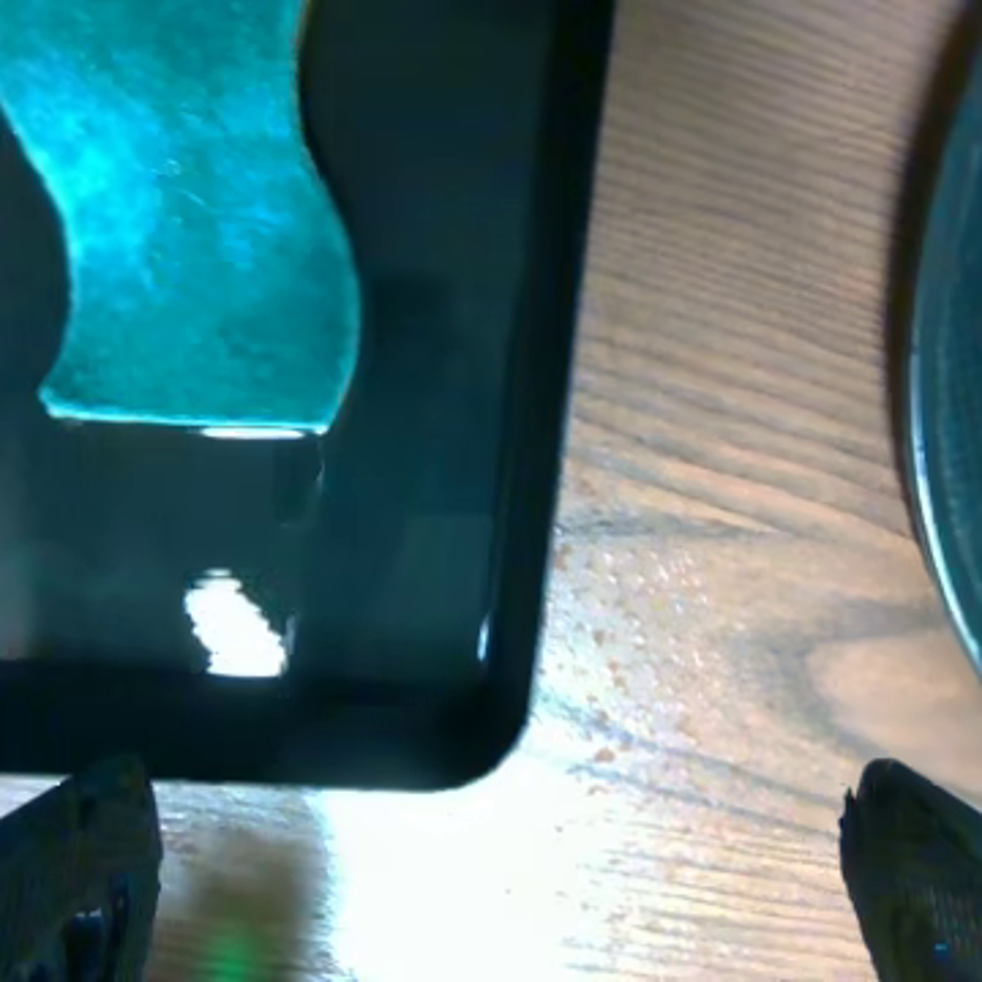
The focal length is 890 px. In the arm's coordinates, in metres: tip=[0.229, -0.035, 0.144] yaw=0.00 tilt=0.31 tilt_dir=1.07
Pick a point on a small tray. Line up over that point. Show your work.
Small tray: pixel (1, 582)
Spot straight below the gripper: (417, 512)
Error right in the picture ≈ -0.110 m
Error up in the picture ≈ -0.016 m
Picture right, in the arm's axes = (cos(yaw), sin(yaw)) = (cos(0.00), sin(0.00)) = (1.000, 0.000)
Picture up, in the arm's axes = (-sin(yaw), cos(yaw)) = (0.000, 1.000)
Move = error right · picture right + error up · picture up = -0.110 · (1.000, 0.000) + (-0.016) · (0.000, 1.000) = (-0.110, -0.016) m
Goal = tip + move = (0.229, -0.035) + (-0.110, -0.016) = (0.119, -0.051) m
Length of the move = √((-0.110)² + (-0.016)²) = 0.111 m
Lined up before the move (within 0.02 m)? 0.111 ≥ 0.02, so no
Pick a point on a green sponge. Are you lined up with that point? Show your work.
Green sponge: pixel (143, 83)
Spot straight below the gripper: (417, 512)
Error right in the picture ≈ -0.060 m
Error up in the picture ≈ 0.102 m
Picture right, in the arm's axes = (cos(yaw), sin(yaw)) = (cos(0.00), sin(0.00)) = (1.000, 0.000)
Picture up, in the arm's axes = (-sin(yaw), cos(yaw)) = (0.000, 1.000)
Move = error right · picture right + error up · picture up = -0.060 · (1.000, 0.000) + 0.102 · (0.000, 1.000) = (-0.060, 0.102) m
Goal = tip + move = (0.229, -0.035) + (-0.060, 0.102) = (0.169, 0.067) m
Length of the move = √((-0.060)² + 0.102²) = 0.118 m
Lined up (within 0.02 m)? 0.118 ≥ 0.02, so no
